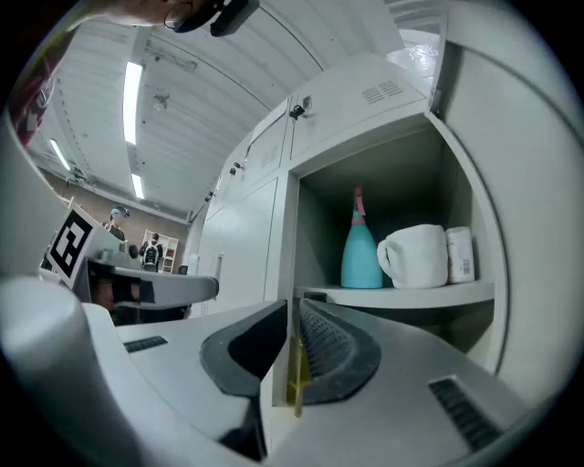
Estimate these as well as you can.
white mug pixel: (419, 255)
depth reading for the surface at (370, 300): 0.15 m.
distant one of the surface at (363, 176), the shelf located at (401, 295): The surface at (363, 176).
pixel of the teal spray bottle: (362, 252)
